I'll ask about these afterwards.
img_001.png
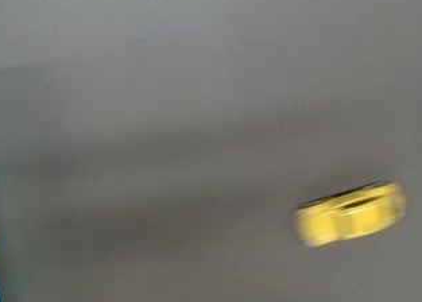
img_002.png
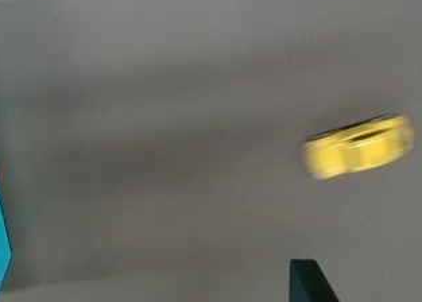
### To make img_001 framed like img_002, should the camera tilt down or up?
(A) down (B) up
(A)

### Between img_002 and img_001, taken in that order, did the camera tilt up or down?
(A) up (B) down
(A)

